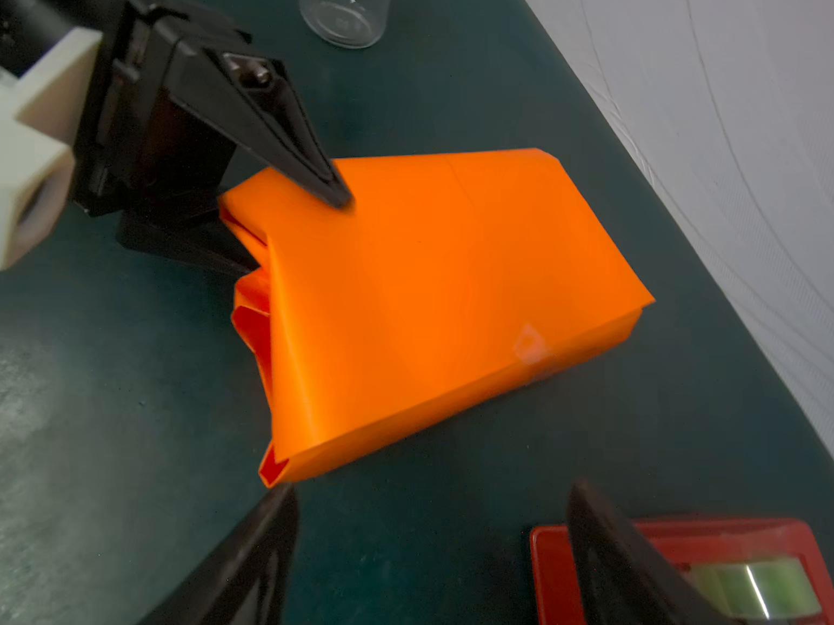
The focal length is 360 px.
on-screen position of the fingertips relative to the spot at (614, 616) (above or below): above
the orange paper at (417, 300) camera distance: 0.18 m
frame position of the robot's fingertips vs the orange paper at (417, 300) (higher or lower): lower
